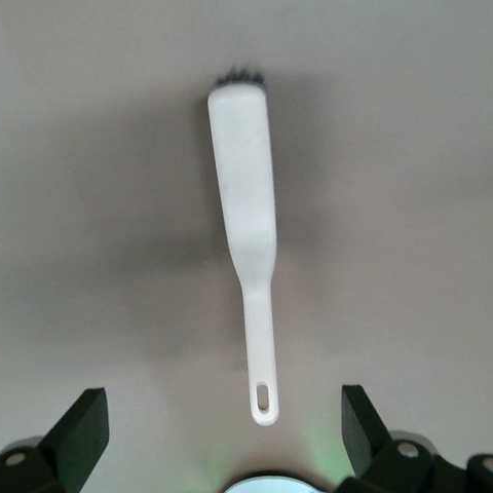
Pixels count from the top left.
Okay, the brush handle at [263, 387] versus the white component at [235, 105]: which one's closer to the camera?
The white component.

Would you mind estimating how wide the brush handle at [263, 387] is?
~2.3 centimeters.

